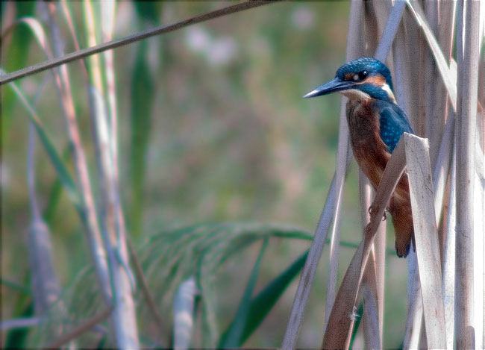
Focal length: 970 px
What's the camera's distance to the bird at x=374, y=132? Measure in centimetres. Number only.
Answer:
74.7
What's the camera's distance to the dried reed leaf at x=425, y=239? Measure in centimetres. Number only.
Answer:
60.5
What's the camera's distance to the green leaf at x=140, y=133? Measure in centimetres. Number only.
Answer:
95.0
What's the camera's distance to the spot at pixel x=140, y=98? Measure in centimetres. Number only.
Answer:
96.3
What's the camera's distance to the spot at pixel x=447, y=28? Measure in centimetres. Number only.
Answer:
67.7
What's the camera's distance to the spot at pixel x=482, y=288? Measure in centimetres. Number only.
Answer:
62.7
